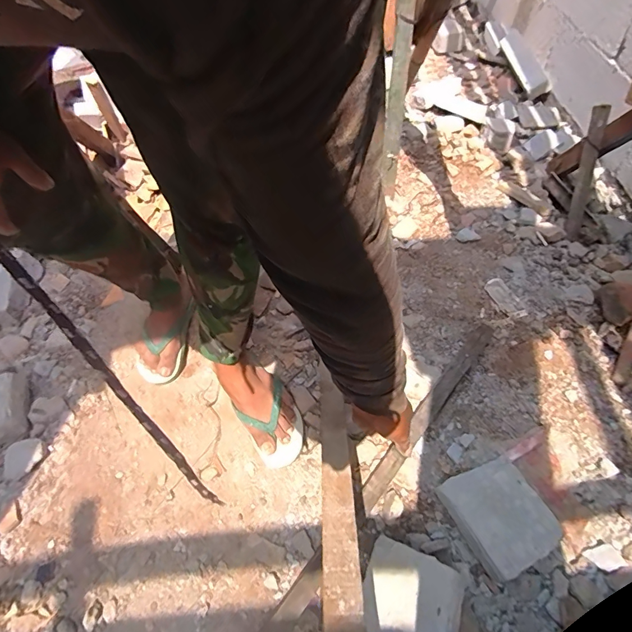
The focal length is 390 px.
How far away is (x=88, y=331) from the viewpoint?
99.2 cm

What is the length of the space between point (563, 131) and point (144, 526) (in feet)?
5.455

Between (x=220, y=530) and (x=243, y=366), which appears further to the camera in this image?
(x=243, y=366)

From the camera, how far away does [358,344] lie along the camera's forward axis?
14.67 inches

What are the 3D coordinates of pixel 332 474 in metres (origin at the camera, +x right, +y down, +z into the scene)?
(0.021, 0.200, 0.490)

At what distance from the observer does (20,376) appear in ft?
3.031

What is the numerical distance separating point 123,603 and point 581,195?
4.725 ft

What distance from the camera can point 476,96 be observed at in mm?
1512

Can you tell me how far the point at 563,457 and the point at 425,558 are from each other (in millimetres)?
350

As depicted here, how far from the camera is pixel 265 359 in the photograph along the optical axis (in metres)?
0.904

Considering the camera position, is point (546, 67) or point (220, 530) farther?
point (546, 67)

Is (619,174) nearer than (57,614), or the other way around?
(57,614)

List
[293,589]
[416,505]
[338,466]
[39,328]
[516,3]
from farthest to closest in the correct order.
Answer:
[516,3] > [39,328] > [416,505] > [293,589] > [338,466]

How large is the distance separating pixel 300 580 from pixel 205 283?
50.1 cm

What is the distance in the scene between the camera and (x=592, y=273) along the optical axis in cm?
100.3

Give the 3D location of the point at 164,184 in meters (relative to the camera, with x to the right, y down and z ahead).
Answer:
(-0.197, -0.172, 0.505)

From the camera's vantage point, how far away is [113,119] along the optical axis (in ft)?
4.301

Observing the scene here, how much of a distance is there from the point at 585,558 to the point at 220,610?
0.611 m

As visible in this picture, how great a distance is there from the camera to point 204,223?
0.524 m

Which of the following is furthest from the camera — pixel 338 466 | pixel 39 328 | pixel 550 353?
pixel 39 328

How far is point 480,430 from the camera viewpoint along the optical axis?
2.537 feet

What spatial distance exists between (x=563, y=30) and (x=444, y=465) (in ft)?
5.085

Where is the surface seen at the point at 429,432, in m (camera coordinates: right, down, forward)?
(0.229, 0.235, 0.782)
